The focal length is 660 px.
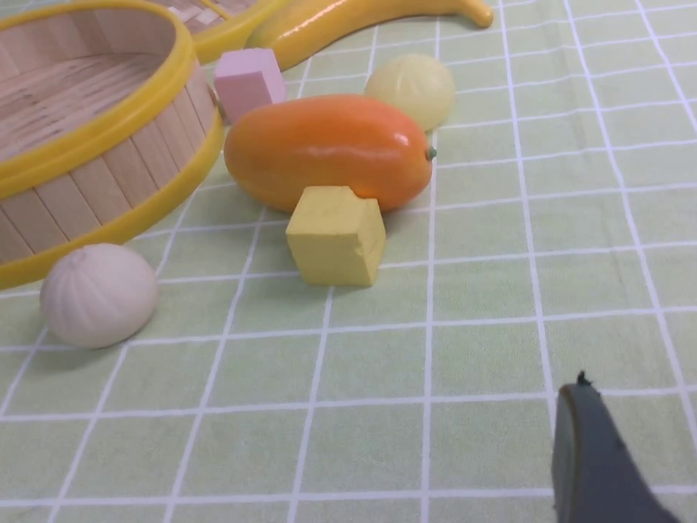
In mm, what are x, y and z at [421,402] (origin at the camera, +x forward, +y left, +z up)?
(257, -29, -56)

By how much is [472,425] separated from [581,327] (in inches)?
2.51

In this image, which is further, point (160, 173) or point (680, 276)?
point (160, 173)

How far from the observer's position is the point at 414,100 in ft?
1.226

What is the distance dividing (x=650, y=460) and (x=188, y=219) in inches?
10.58

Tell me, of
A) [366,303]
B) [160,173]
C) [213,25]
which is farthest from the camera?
[213,25]

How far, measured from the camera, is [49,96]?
1.560 feet

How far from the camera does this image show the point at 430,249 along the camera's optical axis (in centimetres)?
31.9

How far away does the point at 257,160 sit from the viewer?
339 mm

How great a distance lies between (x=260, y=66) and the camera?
1.393ft

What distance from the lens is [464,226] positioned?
326 millimetres

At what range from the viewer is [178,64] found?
0.382 meters

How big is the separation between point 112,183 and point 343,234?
0.470ft

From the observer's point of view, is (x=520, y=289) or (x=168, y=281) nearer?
(x=520, y=289)

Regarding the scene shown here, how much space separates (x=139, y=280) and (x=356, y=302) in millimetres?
101

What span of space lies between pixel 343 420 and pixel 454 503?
0.056m

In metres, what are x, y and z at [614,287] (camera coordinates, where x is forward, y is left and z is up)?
(0.276, -0.114, -0.011)

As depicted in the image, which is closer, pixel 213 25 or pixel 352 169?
pixel 352 169

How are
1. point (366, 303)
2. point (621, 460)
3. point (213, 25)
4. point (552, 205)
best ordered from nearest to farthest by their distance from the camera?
point (621, 460) < point (366, 303) < point (552, 205) < point (213, 25)

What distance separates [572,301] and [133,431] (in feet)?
0.630

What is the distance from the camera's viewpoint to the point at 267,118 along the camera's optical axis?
1.126 ft

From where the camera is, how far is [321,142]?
0.320m

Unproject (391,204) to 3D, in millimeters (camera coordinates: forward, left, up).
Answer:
(324, -21, 28)
